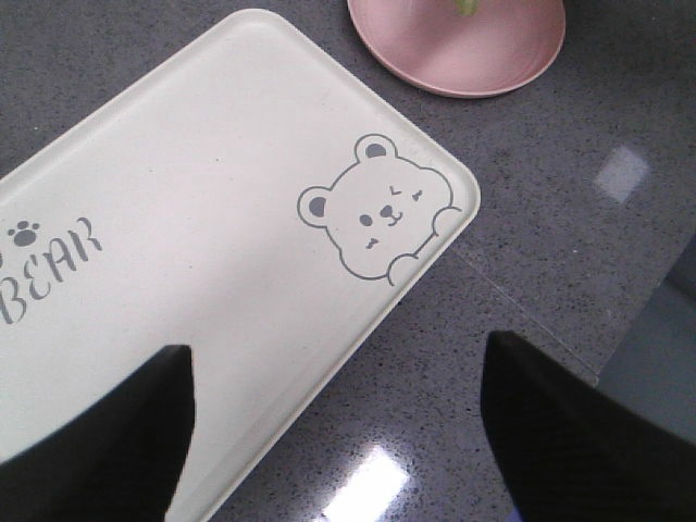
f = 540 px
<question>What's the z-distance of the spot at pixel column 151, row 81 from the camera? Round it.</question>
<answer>around 44 centimetres</answer>
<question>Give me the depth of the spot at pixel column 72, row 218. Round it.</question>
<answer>around 39 centimetres</answer>
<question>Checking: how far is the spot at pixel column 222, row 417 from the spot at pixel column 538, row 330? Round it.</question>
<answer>around 24 centimetres</answer>
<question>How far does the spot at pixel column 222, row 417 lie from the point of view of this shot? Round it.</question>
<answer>around 36 centimetres</answer>
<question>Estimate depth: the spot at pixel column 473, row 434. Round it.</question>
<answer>around 37 centimetres</answer>
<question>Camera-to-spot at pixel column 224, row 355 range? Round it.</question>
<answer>around 37 centimetres</answer>
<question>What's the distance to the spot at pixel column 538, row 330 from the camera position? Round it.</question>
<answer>around 41 centimetres</answer>
